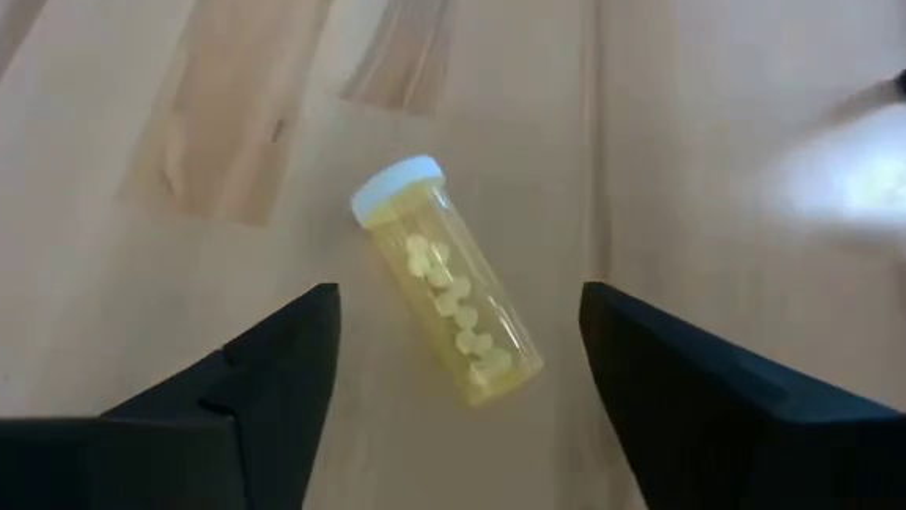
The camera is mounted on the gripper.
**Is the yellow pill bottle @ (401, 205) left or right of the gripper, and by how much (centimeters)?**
Roughly 1.7 cm left for the yellow pill bottle @ (401, 205).

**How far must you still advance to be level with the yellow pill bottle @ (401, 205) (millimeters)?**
That'd be 33 mm.

